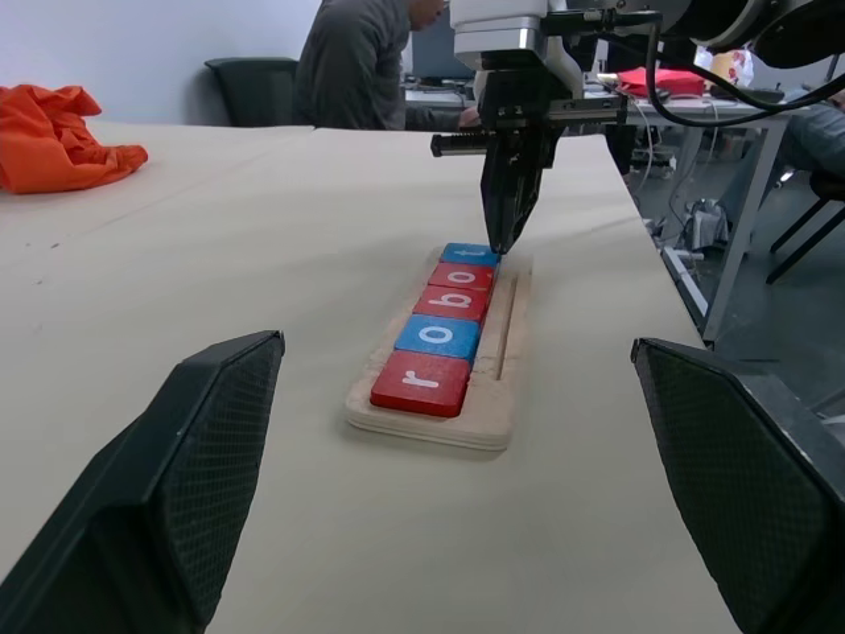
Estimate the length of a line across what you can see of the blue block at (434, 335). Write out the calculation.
Physical size ≈ 3.2 cm
Opposite edges: (404, 329), (477, 344)
Size in the image = √((477 − 404)² + (344 − 329)²) = 75 px
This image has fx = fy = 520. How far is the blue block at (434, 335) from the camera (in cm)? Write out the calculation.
Depth = focal length × physical size ÷ size in the image = 520 × 3.2 ÷ 75 = 22.2 cm
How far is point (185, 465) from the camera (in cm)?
6.2
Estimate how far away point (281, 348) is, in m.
0.104
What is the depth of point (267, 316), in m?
0.253
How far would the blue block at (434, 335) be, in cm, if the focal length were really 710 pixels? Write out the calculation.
Depth = focal length × physical size ÷ size in the image = 710 × 3.2 ÷ 75 = 30.3 cm
